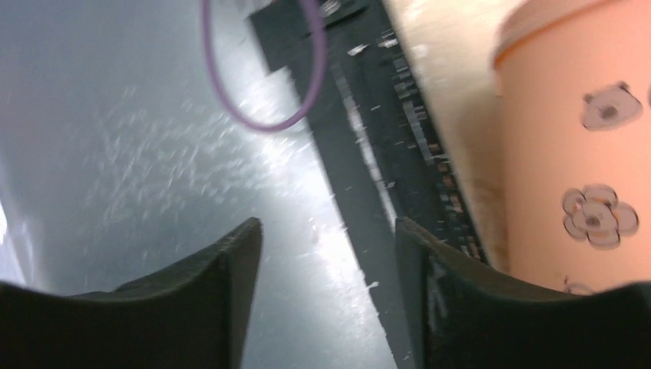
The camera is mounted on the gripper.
Q1. Is the spot at (146, 75) more remote from the camera than the spot at (487, 54)? Return a boolean.
A1. true

Q2. How far away from the viewer does the spot at (39, 134) sit?
A2. around 39.9 centimetres

Q3. Can you see whether the spot at (87, 210) or the spot at (396, 81) is farther from the camera?
A3. the spot at (87, 210)

Q4. Find the distance between the spot at (87, 210) and the spot at (146, 75).
A4. around 17.3 centimetres

Q5. What's the z-distance of the spot at (116, 232) from the camera?
A5. around 38.1 centimetres

Q6. Tell me the distance between the camera and the spot at (130, 172).
A6. around 37.5 centimetres

Q7. The spot at (130, 172) and the spot at (396, 81): distance?
A7. around 30.8 centimetres

